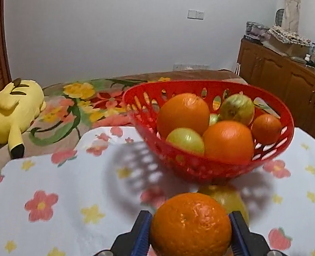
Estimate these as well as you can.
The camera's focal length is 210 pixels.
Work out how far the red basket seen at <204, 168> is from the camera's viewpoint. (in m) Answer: approx. 0.206m
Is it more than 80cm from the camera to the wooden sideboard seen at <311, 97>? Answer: yes
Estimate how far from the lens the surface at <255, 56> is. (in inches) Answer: approx. 73.2in
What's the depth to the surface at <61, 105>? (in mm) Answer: approx. 1008mm
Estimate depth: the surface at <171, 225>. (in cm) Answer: approx. 9.1cm
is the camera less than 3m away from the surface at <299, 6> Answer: yes
